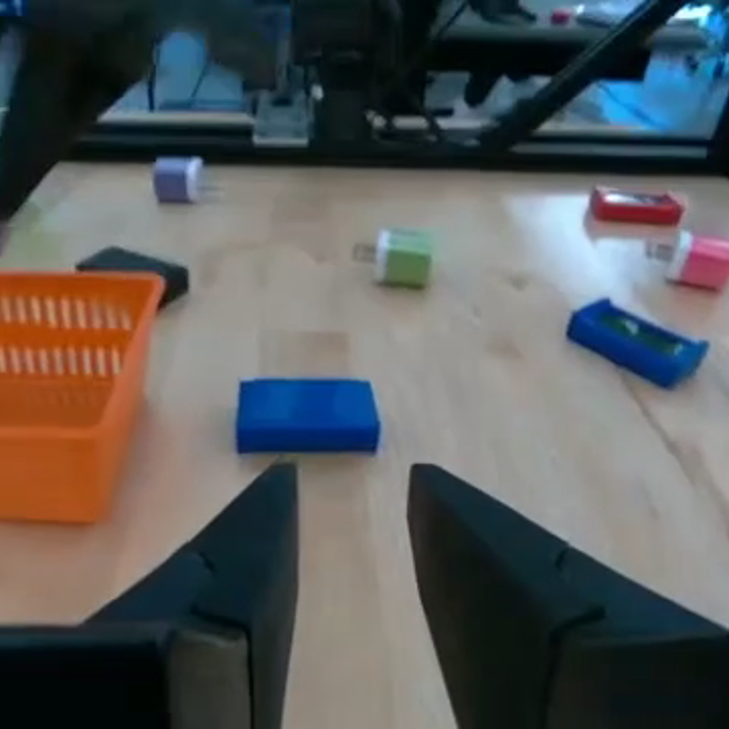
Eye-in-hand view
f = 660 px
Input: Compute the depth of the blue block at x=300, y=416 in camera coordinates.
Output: 28.5 cm.
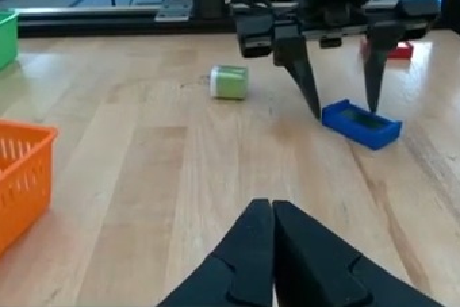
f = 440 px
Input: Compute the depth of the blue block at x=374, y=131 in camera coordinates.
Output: 35.9 cm.
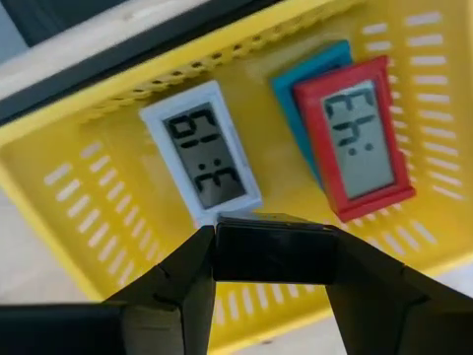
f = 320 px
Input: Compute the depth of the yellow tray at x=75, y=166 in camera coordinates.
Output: 12.7 cm.
